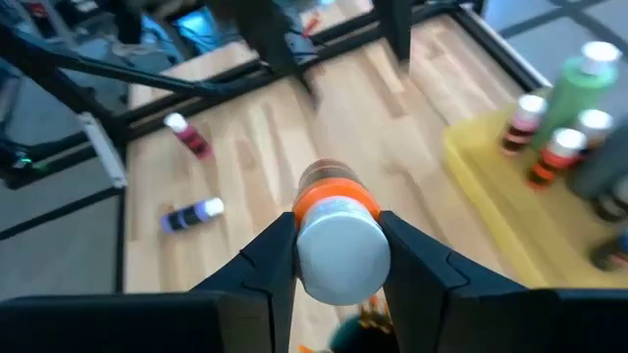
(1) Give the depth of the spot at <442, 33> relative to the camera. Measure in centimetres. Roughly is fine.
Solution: Roughly 62 cm.
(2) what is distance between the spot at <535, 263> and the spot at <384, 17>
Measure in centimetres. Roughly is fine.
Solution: Roughly 37 cm.
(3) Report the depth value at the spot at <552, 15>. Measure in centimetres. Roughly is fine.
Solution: Roughly 166 cm.
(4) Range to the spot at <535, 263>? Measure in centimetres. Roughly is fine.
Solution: Roughly 39 cm.
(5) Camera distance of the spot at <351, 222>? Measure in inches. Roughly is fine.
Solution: Roughly 3 in.
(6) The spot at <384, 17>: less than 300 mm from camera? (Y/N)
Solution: Y.
